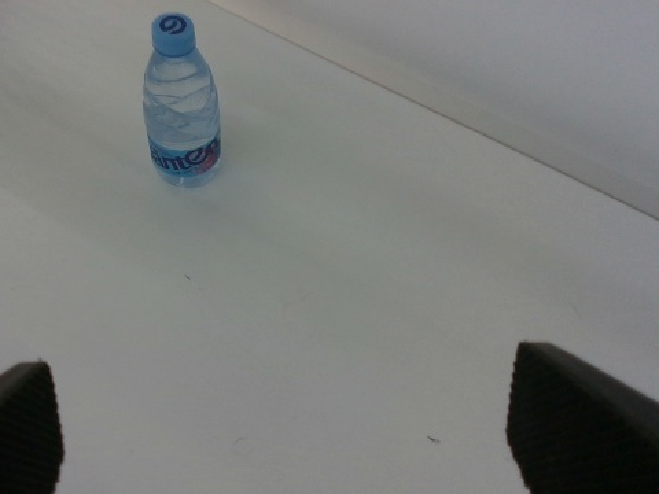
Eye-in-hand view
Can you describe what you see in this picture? A small clear plastic bottle with a blue cap stands on a plain white surface, with the dark tips of my gripper showing at the lower left and lower right edges.
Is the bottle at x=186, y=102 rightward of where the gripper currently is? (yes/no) No.
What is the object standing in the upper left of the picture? A small plastic water bottle
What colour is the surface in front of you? White
